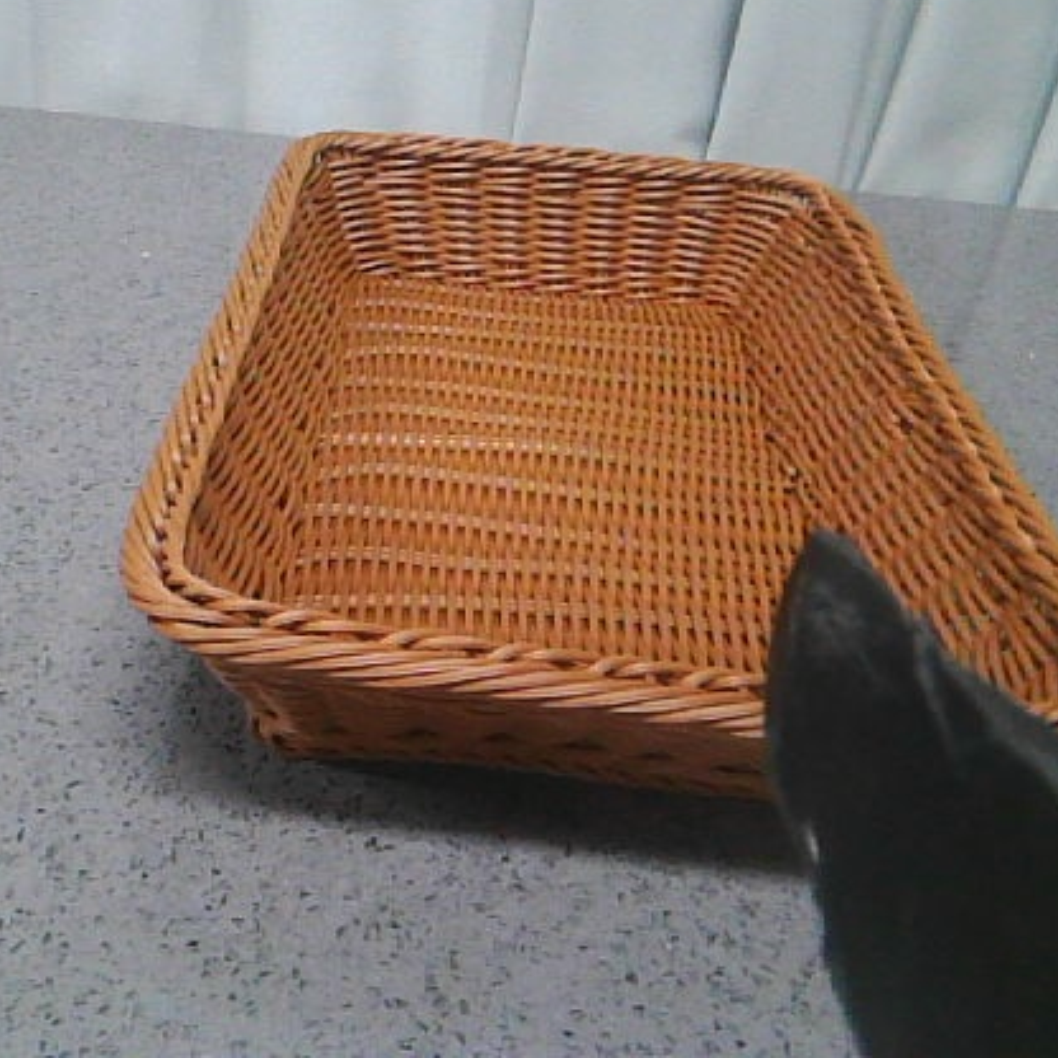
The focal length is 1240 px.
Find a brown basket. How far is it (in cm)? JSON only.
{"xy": [522, 415], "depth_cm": 47.1}
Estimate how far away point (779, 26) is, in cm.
69.1
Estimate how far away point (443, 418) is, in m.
0.466
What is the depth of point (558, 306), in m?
0.555
